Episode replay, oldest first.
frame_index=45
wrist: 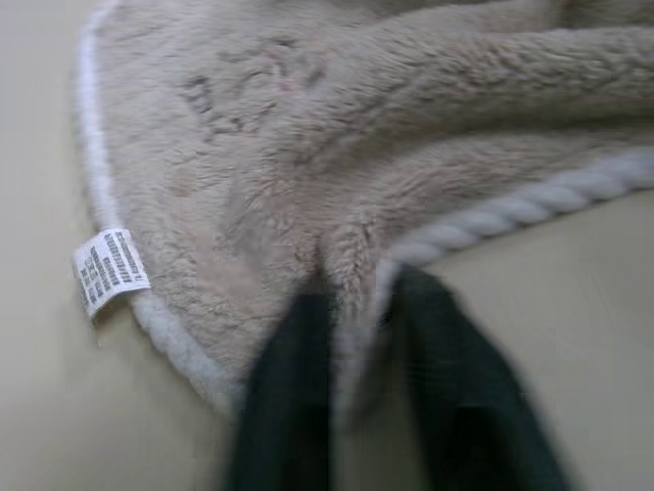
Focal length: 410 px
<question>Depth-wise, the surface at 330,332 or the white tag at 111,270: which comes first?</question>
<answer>It's the surface at 330,332.</answer>
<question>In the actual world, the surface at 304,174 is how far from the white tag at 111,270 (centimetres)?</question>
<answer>5.4 centimetres</answer>
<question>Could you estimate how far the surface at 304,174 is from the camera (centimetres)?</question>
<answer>9.9 centimetres.</answer>
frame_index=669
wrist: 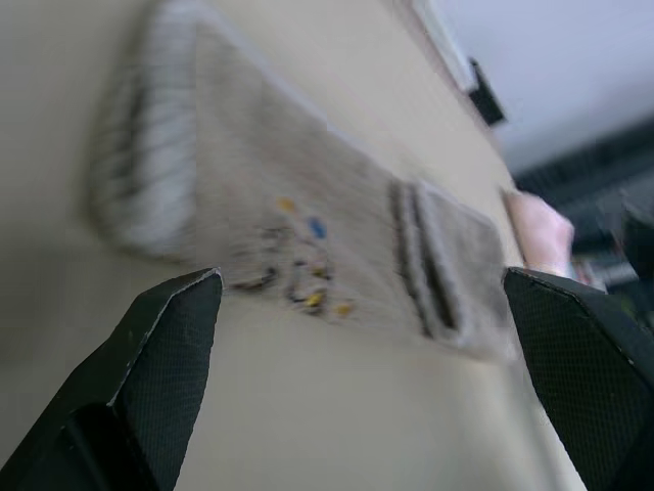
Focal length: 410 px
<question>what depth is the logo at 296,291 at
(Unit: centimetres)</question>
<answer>Approximately 14.6 centimetres.</answer>
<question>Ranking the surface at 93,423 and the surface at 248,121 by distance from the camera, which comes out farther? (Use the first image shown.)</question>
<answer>The surface at 248,121 is the farther one.</answer>
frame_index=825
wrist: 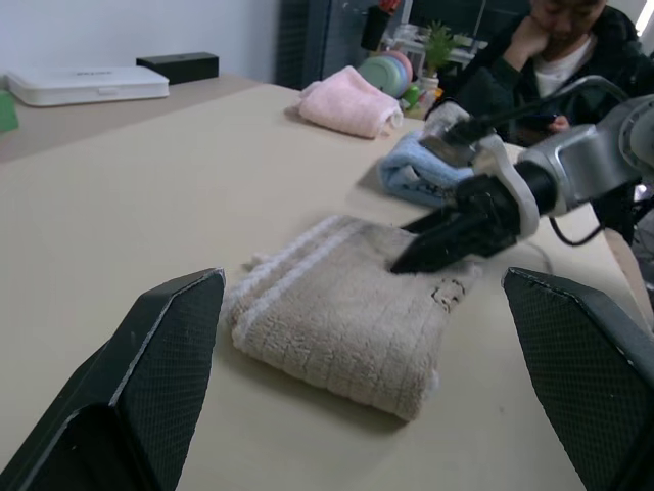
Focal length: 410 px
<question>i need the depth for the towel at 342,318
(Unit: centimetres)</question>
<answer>It's about 21.9 centimetres away.</answer>
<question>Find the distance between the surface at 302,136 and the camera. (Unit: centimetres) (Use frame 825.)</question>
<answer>Estimated at 57.3 centimetres.</answer>
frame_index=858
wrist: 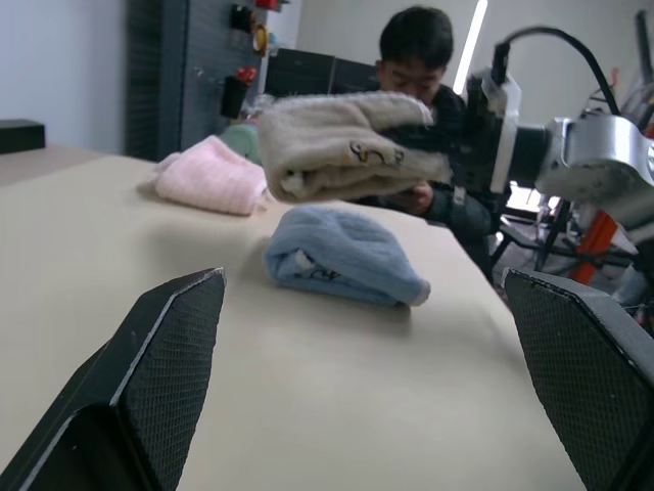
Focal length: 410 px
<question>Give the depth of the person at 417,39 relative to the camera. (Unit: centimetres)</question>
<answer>It's about 83.4 centimetres away.</answer>
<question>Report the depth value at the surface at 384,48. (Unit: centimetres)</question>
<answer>It's about 88.1 centimetres away.</answer>
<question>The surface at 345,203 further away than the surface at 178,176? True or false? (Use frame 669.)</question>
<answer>true</answer>
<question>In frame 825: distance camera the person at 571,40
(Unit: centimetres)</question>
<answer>91.7 centimetres.</answer>
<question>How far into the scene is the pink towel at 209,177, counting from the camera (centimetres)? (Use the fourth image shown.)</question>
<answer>The camera is 53.6 centimetres from the pink towel at 209,177.</answer>
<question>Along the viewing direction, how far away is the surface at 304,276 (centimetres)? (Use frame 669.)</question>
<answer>That's 15.2 centimetres.</answer>
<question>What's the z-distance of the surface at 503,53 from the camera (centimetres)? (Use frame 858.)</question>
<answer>30.3 centimetres, roughly.</answer>
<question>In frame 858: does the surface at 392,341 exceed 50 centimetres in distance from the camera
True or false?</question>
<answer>false</answer>
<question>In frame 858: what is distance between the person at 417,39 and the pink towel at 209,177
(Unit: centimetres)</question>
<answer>My estimate is 57.0 centimetres.</answer>
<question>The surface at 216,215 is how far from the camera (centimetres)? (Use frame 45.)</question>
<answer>Maybe 10.9 centimetres.</answer>
